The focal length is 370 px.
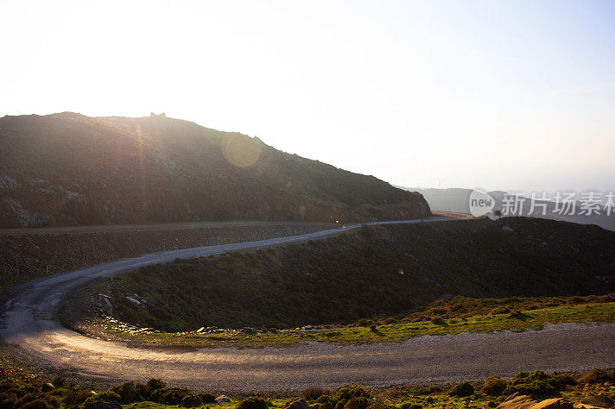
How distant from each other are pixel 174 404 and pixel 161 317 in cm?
1351

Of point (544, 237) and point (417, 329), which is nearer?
point (417, 329)

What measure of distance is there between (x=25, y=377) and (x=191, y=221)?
3536 cm

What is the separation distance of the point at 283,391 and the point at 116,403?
5.24 metres

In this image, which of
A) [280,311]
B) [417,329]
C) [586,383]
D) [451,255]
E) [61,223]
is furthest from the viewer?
[451,255]

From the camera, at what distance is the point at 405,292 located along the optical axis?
1602 inches

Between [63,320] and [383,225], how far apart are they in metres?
48.3

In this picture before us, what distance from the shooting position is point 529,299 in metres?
29.0

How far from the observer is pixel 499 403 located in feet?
34.6

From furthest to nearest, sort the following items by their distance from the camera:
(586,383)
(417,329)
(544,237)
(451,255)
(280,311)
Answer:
1. (544,237)
2. (451,255)
3. (280,311)
4. (417,329)
5. (586,383)

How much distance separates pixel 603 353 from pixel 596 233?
77664mm

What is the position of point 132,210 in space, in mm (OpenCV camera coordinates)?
(-20298, 765, 43076)

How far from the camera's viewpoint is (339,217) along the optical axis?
6403cm

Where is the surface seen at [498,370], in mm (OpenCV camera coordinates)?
(7565, 6576, 14361)

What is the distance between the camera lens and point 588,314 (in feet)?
67.7

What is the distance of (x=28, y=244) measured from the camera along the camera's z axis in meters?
28.5

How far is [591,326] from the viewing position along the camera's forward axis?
18584mm

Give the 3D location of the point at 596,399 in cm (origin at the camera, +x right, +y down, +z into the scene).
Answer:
(758, 511, 947)

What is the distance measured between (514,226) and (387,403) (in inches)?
2966

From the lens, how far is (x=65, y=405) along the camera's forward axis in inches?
444

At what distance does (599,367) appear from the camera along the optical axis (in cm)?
1428

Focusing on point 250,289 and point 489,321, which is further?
point 250,289

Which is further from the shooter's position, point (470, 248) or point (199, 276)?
point (470, 248)
